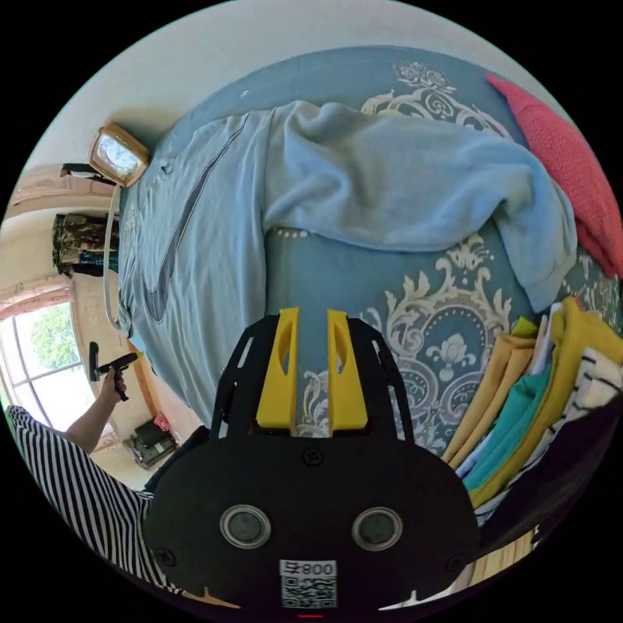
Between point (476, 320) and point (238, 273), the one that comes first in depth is point (476, 320).
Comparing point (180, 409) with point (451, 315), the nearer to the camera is point (451, 315).
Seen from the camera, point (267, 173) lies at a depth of 243mm.
